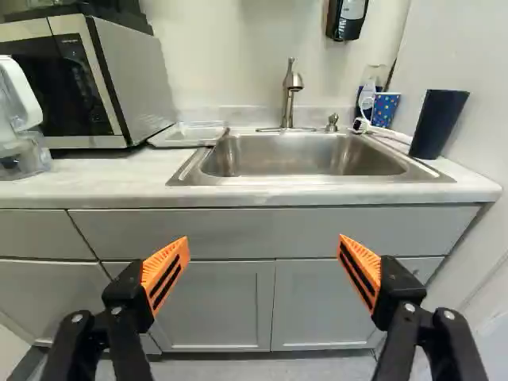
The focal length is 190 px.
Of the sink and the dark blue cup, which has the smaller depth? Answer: dark blue cup
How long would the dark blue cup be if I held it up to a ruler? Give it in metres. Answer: 0.166
